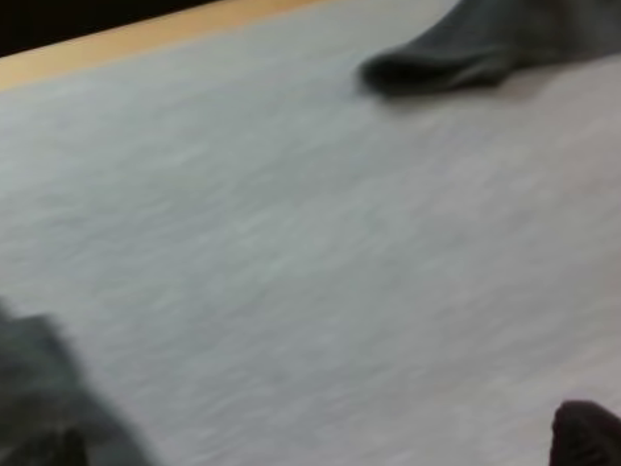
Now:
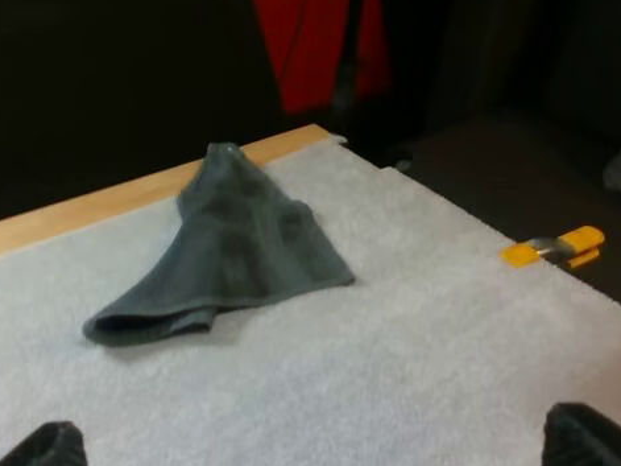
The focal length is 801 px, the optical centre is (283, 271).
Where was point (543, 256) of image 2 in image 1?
out of view
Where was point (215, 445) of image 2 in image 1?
[499, 196]
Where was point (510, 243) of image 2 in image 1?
out of view
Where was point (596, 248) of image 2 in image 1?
out of view
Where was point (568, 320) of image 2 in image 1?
out of view
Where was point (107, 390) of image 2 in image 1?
[377, 137]
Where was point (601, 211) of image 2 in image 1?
out of view
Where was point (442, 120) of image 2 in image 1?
out of view
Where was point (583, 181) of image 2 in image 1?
out of view
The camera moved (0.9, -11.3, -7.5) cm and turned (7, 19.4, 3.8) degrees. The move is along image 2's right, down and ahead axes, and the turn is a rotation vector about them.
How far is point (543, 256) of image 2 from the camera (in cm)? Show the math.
Match in image 1: out of view, so can't triangulate
Depth by eye ~ 80.8 cm
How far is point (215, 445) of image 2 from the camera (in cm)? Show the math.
Match in image 1: (499, 196)
Lens distortion: small
With the camera's turn undone = (499, 196) rotated by (-7, -19.4, -3.8) degrees = (220, 291)
Disparity in y = 291 - 445 = -154 px
Pixels from centre = 291 - 271 = 20 px
Depth = (focal length * move down - pixels from centre * move ahead) / disparity = (801 * (-11.3) - 20 * (-7.5)) / (-154) = (-9051.3 - (-150)) / (-154) = -8901.3 / (-154) = 57.8 cm
